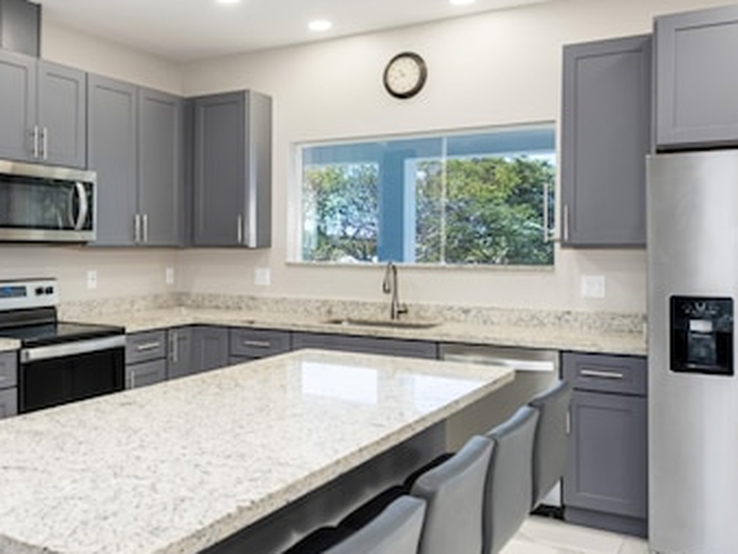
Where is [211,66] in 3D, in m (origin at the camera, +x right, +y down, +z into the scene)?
(-1.18, -1.57, 5.36)

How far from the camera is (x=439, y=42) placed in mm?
4604

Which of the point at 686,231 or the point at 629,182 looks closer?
the point at 686,231

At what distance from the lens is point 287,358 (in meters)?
2.91

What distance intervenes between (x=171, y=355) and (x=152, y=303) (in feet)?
2.98

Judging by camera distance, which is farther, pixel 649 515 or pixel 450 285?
pixel 450 285

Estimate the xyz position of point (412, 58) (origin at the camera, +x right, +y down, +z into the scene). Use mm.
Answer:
(257, -1366, 4668)

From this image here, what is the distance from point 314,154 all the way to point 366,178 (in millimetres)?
439

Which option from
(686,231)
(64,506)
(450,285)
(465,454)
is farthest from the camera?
(450,285)

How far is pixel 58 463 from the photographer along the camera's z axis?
1418 mm

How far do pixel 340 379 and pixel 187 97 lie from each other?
3.39m

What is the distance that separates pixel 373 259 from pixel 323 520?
2.79 metres

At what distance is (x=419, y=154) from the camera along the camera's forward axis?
481cm

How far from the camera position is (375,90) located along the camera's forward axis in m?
4.81

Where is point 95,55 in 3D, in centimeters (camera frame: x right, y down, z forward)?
(-180, -146, 464)

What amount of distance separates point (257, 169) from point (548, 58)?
1.92 m

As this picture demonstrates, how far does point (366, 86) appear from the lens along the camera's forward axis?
4832 millimetres

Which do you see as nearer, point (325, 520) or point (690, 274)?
point (325, 520)

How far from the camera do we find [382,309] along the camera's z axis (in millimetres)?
4803

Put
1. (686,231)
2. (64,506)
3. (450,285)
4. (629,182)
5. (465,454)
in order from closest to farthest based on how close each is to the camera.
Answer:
(64,506)
(465,454)
(686,231)
(629,182)
(450,285)

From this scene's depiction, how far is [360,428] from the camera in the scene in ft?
5.97

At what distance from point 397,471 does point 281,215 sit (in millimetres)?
2767

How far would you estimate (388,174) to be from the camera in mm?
4907
